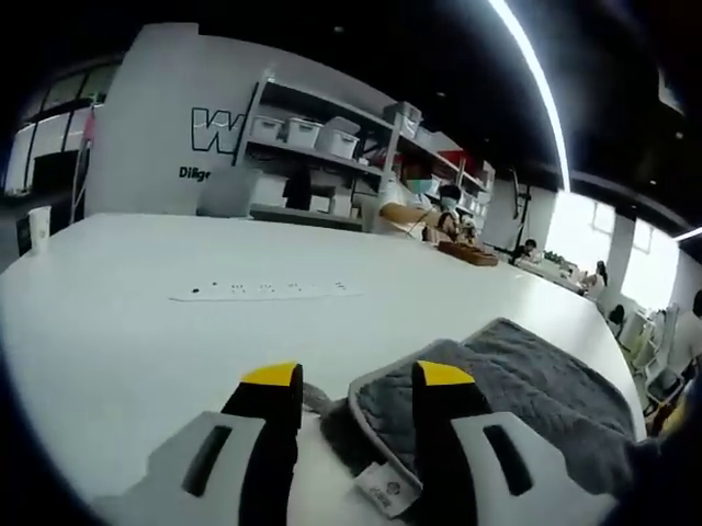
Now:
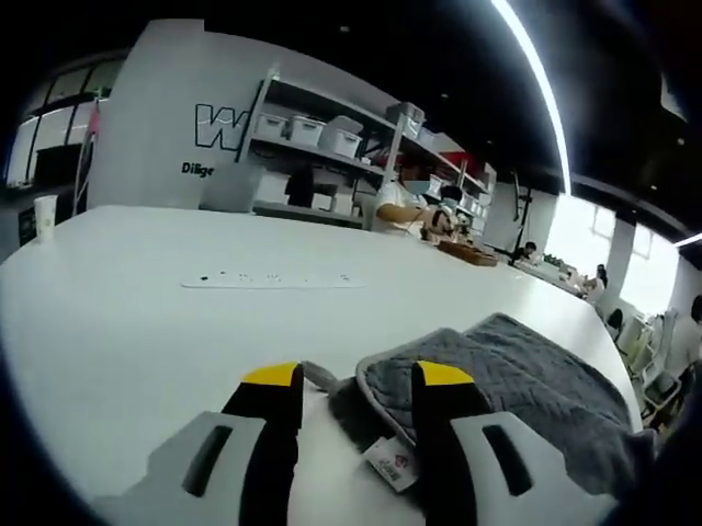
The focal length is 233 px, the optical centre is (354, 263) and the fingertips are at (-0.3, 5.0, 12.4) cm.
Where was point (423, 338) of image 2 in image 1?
[421, 351]
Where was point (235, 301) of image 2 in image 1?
[227, 315]
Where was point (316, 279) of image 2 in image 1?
[311, 288]
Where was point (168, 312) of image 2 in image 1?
[159, 328]
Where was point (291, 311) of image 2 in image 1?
[284, 325]
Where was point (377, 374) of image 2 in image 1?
[370, 394]
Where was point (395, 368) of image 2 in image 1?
[390, 387]
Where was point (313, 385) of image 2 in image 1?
[305, 405]
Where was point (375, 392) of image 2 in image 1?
[367, 416]
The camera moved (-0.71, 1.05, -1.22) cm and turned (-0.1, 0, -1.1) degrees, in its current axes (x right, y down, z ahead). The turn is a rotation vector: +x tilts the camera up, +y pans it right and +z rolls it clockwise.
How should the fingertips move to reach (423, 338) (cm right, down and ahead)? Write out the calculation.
Same point in image 1: (421, 351)
Lens distortion: too large to triangulate
Estimated depth ≈ 23.6 cm
Right of the camera ≈ 7.5 cm
Down from the camera ≈ 8.1 cm
From the fingertips = (right, down, depth) - fingertips = (7.5, 8.1, 23.6) - (-0.3, 5.0, 12.4) = (7.8, 3.1, 11.2) cm
Between the fingers? no
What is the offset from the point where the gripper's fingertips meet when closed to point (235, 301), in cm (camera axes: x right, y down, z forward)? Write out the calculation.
Same point in image 1: (227, 315)
Lens distortion: too large to triangulate
Estimated depth ≈ 23.1 cm
Right of the camera ≈ -13.3 cm
Down from the camera ≈ 4.3 cm
From the fingertips = (right, down, depth) - fingertips = (-13.3, 4.3, 23.1) - (-0.3, 5.0, 12.4) = (-13.0, -0.7, 10.7) cm
Between the fingers? no
